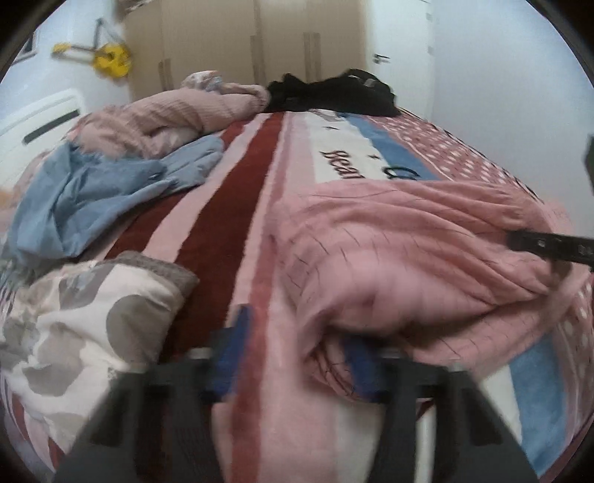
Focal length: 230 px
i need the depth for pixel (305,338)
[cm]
~11 cm

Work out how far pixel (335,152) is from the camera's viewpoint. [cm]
~41 cm

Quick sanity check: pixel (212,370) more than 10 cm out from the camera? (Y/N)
N

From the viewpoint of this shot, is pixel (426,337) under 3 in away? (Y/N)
N

